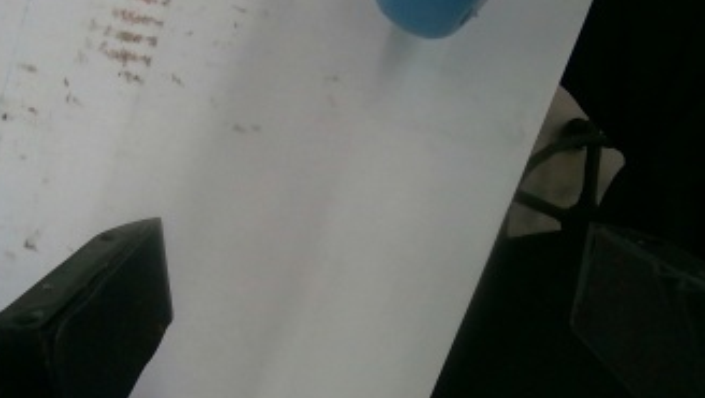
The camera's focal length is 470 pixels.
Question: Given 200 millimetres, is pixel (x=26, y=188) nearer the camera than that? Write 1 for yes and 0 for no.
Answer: 0

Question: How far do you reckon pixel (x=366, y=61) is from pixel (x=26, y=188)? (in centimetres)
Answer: About 21.2 centimetres.

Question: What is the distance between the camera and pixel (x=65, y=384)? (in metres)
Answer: About 0.060 metres.

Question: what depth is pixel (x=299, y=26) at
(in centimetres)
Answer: About 26.4 centimetres.

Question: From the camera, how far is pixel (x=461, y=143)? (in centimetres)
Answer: About 27.4 centimetres.

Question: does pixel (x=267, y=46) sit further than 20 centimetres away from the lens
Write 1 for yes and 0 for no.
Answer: 1

